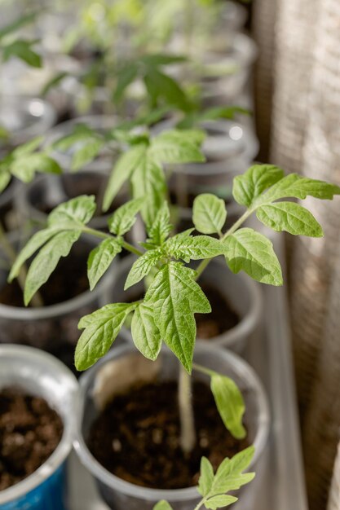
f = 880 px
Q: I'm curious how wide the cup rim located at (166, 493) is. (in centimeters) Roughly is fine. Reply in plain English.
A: 8 cm wide.
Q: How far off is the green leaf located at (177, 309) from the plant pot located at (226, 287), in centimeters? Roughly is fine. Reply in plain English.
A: ~19 cm
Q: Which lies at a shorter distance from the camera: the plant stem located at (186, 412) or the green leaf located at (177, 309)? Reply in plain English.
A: the green leaf
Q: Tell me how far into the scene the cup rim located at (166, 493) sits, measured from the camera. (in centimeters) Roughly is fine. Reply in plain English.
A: About 34 cm from the camera.
